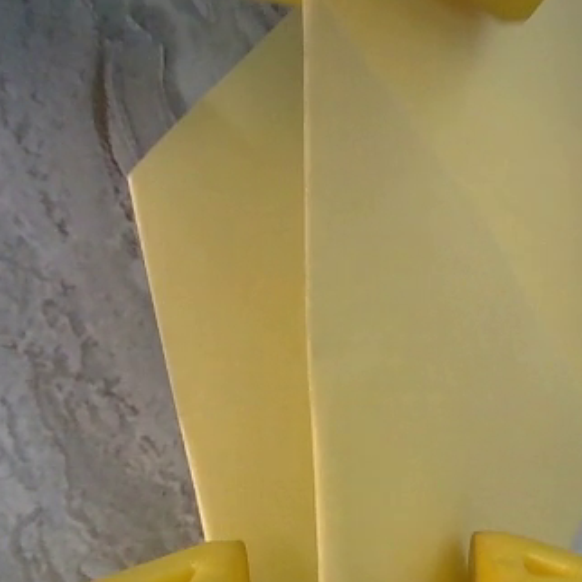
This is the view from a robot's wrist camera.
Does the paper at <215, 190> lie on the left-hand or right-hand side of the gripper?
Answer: Hmm, left.
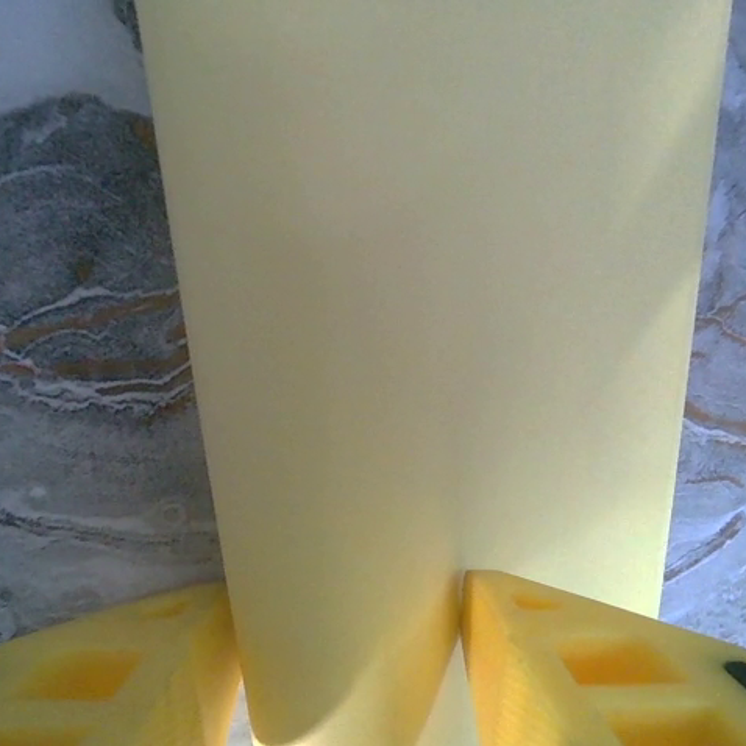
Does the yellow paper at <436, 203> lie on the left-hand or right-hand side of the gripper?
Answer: Hmm, right.
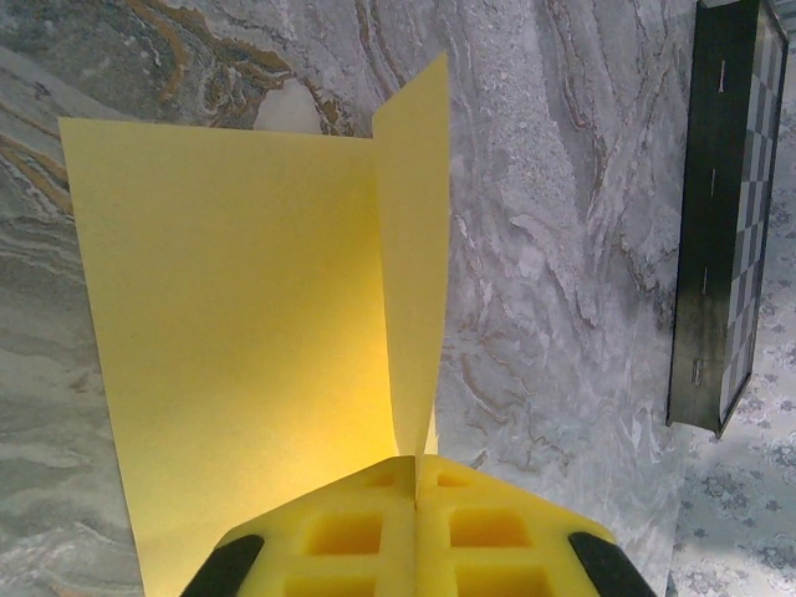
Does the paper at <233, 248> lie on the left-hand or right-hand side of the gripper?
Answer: Hmm, left.
